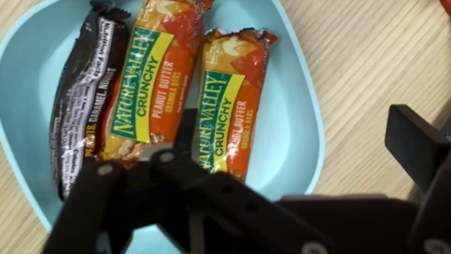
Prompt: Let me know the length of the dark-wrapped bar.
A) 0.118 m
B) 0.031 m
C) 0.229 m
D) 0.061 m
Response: A

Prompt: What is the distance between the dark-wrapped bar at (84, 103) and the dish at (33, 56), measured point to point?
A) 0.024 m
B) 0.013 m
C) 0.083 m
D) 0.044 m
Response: D

